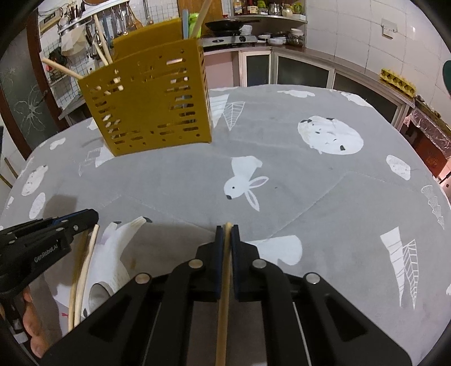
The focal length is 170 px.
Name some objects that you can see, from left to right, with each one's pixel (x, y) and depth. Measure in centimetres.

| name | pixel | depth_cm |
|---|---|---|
| yellow plastic basket | [156, 96] | 16.3 |
| gas stove | [236, 40] | 92.5 |
| white bowl | [272, 41] | 104.9 |

